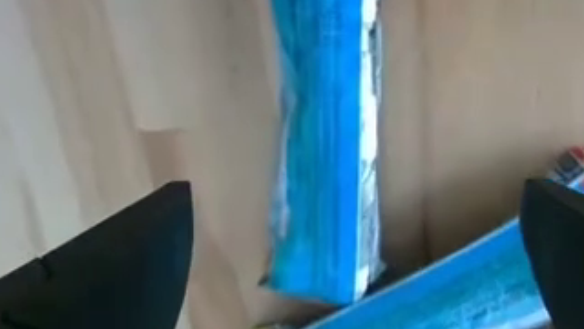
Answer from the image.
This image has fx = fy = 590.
the point at (x=271, y=212) distance from lens: 184 mm
the point at (x=464, y=11) range from camera: 148 mm
the point at (x=163, y=172) camera range: 186 mm
the point at (x=420, y=234) distance to camera: 179 mm
camera depth of the point at (x=139, y=59): 171 mm
camera range to the point at (x=265, y=306): 201 mm
